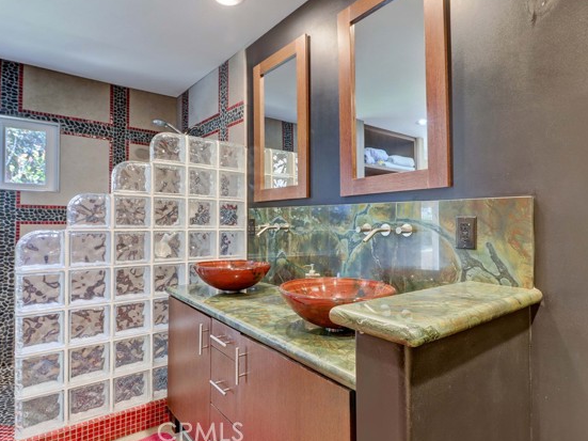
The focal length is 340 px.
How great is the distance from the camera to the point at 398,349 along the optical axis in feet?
2.30

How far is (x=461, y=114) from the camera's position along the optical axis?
1257mm

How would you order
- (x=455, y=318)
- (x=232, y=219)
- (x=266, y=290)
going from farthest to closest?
(x=232, y=219)
(x=266, y=290)
(x=455, y=318)

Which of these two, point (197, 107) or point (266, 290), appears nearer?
point (266, 290)

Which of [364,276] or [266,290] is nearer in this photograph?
[364,276]

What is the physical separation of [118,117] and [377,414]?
323 centimetres

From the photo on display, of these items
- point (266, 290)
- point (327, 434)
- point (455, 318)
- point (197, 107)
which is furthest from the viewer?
point (197, 107)

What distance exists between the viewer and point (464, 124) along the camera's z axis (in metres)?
1.25

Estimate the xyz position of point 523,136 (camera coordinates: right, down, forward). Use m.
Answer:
(0.74, -0.27, 1.11)

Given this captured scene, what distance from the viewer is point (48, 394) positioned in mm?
1738

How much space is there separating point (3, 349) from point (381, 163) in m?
3.03

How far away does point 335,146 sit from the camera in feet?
5.77

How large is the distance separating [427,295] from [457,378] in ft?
0.77

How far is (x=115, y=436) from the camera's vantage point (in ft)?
6.30

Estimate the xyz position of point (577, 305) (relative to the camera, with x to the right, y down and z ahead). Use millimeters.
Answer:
(818, 246, 998)

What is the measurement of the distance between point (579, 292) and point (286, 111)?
1.65m

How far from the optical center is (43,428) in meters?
1.74

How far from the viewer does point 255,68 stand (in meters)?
2.33

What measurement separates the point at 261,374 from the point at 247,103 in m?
1.88

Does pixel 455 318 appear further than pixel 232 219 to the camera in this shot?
No

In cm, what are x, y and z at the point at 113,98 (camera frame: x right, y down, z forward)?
(-163, -110, 304)

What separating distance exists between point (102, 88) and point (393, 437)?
3.39 metres

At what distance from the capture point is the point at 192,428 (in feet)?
5.65
